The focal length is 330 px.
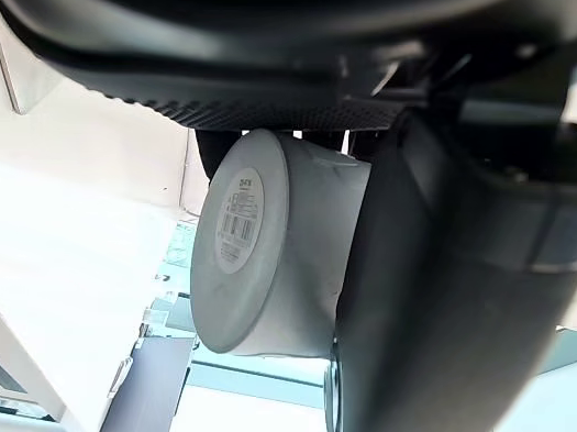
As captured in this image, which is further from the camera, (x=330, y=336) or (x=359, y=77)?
(x=330, y=336)

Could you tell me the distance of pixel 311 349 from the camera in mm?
91

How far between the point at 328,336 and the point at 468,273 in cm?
5.4

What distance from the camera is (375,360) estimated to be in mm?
62

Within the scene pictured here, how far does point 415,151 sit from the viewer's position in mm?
52

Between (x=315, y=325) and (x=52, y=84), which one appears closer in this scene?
(x=315, y=325)

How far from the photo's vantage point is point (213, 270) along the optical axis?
0.351 feet

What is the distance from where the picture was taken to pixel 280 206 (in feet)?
0.277

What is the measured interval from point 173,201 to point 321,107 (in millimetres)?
875

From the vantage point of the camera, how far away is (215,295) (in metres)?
0.103

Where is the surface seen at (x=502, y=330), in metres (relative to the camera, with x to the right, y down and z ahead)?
(0.032, 0.017, 0.049)

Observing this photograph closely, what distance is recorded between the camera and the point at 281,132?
0.318 ft

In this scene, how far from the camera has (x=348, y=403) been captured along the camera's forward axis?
0.073m

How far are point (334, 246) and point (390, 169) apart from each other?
3.5 cm

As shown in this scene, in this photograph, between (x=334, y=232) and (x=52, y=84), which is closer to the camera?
(x=334, y=232)

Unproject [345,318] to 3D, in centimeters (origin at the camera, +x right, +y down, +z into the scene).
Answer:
(1.3, 2.3, 7.5)
